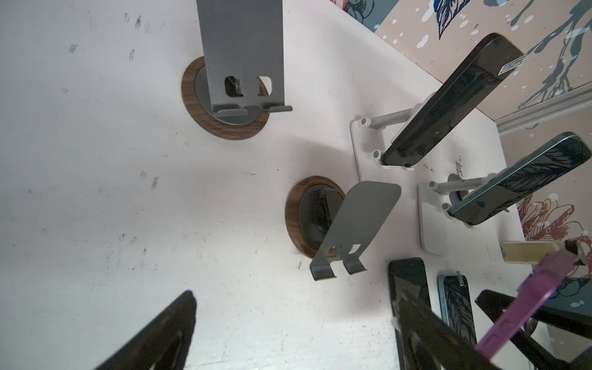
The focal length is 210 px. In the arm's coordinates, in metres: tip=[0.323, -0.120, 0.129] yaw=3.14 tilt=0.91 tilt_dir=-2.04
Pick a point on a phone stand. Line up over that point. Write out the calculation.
Phone stand: at (229, 100)
Going straight down, the gripper lands at: (232, 276)
Gap right in the image ≈ -0.027 m
Gap up in the image ≈ 0.132 m
Image right, in the arm's axes = (cos(yaw), sin(yaw)) = (cos(3.14), sin(3.14)) = (-1.000, 0.002)
Image up, in the arm's axes = (-sin(yaw), cos(yaw)) = (-0.002, -1.000)
Move = gap right × image right + gap up × image up = -0.027 × (-1.000, 0.002) + 0.132 × (-0.002, -1.000) = (0.027, -0.132) m
Target = tip + move = (0.323, -0.120) + (0.027, -0.132) = (0.350, -0.252) m
Distance to move = √(0.027² + (-0.132)²) = 0.135 m
Lined up already (within 0.02 m)? 0.135 ≥ 0.02, so no
